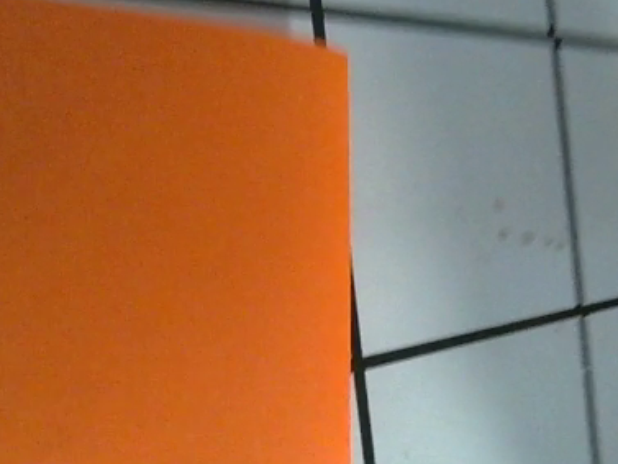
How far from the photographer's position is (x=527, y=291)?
0.714ft

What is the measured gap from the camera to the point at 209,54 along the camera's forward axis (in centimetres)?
16.8

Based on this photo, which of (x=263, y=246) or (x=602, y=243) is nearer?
(x=263, y=246)

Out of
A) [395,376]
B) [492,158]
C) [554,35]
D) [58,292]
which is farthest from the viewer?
[554,35]

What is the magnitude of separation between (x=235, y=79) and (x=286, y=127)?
18 millimetres

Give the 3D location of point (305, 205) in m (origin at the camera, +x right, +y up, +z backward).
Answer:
(-0.001, 0.007, -0.177)

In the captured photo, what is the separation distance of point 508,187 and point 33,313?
15.1 centimetres

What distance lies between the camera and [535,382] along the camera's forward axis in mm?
217

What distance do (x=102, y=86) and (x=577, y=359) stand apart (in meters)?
0.182

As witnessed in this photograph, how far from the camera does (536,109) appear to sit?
0.744ft

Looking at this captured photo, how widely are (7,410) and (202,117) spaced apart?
80 millimetres

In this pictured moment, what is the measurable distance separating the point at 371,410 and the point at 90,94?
0.111 metres

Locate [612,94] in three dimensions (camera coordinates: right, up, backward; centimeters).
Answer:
(11.9, 5.4, -24.9)

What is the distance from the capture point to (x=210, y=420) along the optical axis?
0.521 ft

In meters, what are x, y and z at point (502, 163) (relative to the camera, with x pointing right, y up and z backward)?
(0.065, 0.023, -0.217)

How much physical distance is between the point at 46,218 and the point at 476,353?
0.132 metres

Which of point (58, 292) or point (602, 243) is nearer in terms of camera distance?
point (58, 292)

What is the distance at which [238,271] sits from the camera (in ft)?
0.547

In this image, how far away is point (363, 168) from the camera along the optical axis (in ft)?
0.618

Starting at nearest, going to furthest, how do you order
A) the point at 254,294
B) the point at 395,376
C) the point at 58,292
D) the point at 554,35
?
the point at 58,292 < the point at 254,294 < the point at 395,376 < the point at 554,35

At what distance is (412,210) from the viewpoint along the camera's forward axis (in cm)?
19.6

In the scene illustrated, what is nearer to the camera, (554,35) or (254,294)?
(254,294)

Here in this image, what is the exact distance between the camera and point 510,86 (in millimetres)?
221
